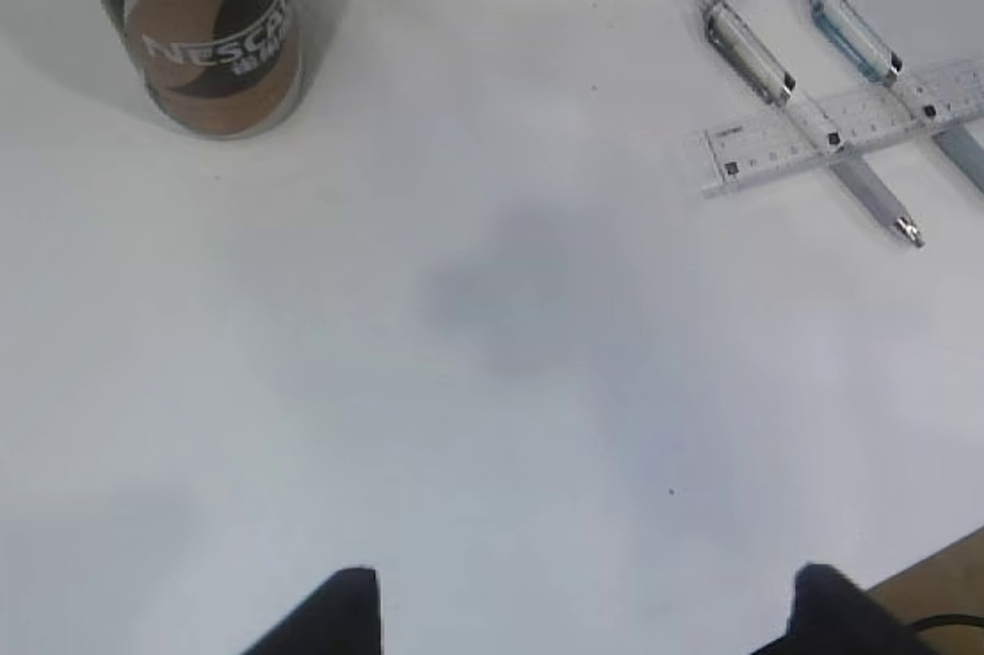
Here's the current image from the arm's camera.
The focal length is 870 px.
gap between jaw tips and the ruler seen at [737, 155]?
A: 80 millimetres B: 153 millimetres C: 296 millimetres
Answer:
C
The bottle seen at [219, 61] sideways from the fingers: how far?
A: right: 115 millimetres B: left: 115 millimetres
Answer:
B
Give the along-axis distance from the fingertip plane to the bottle seen at [219, 61].
A: 1603 millimetres B: 199 millimetres C: 399 millimetres D: 800 millimetres
Answer:
B
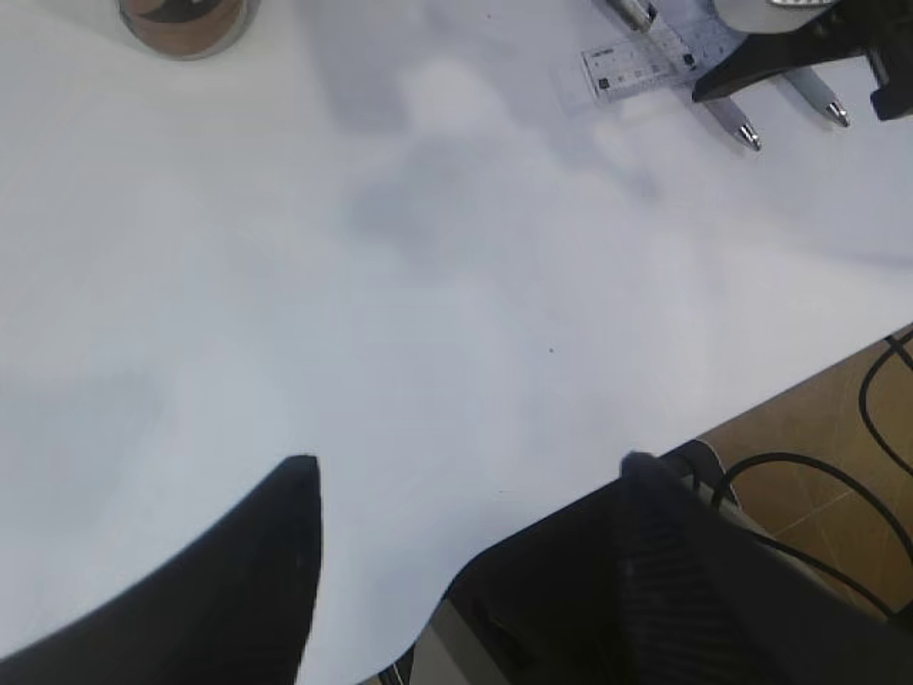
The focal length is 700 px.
gap between jaw tips and the bottle seen at [186, 29]?
A: 261 millimetres B: 127 millimetres
Answer:
A
The ruler seen at [671, 56] sideways from the fingers: how far?
A: right: 108 millimetres B: left: 108 millimetres
Answer:
A
Give the along-axis distance from the fingertip plane to the ruler seen at [671, 56].
A: 145 millimetres B: 293 millimetres C: 206 millimetres D: 415 millimetres
Answer:
B
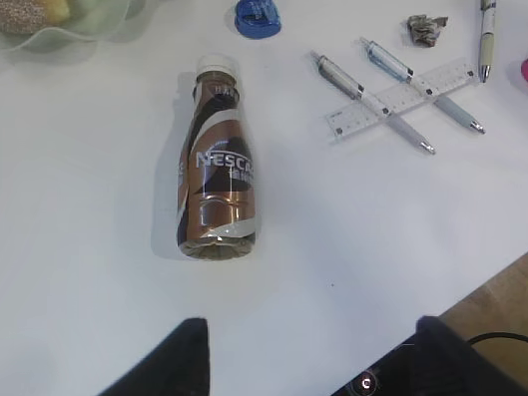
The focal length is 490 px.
gap between jaw tips and the coffee bottle seen at [217, 208]?
A: 239 millimetres B: 361 millimetres
Answer:
A
